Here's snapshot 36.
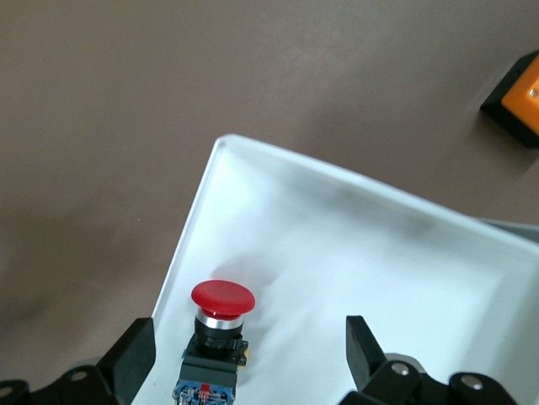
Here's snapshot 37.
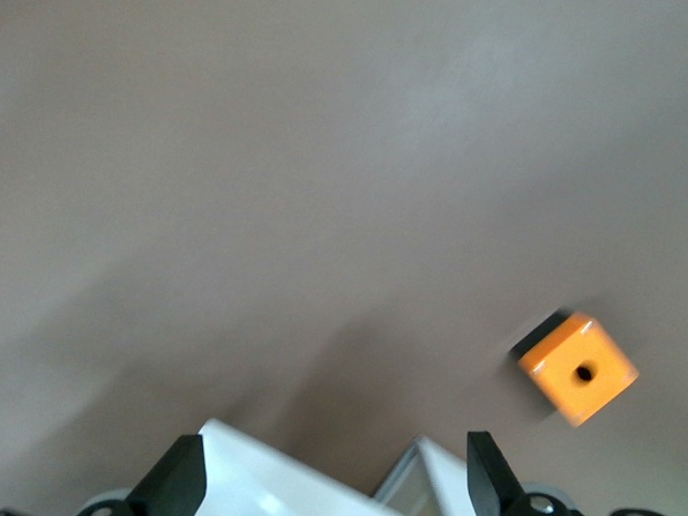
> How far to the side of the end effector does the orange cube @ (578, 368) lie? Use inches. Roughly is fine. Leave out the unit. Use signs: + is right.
9
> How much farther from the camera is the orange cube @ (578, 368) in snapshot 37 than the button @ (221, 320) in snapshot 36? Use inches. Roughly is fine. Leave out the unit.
10
